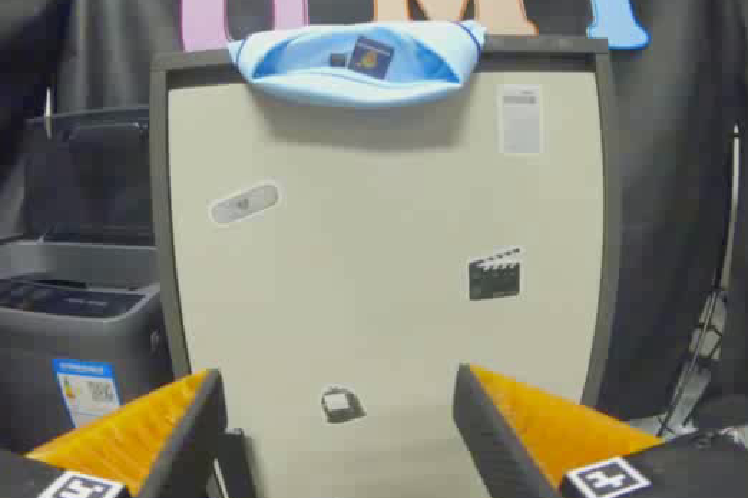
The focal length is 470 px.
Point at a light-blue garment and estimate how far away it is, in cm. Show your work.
Pixel: (284, 59)
Opposite edges: (239, 71), (477, 61)
Span in pixels = √((477 − 239)² + (71 − 61)²) = 238 px
Real span ≈ 15.8 cm
Distance from the camera = focal length × real span / span in pixels = 470 × 15.8 / 238 = 31.2 cm
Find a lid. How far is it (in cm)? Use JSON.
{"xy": [86, 198], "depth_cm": 63.9}
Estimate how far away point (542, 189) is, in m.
0.313
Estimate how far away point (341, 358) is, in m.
0.324
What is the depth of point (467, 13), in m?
0.791
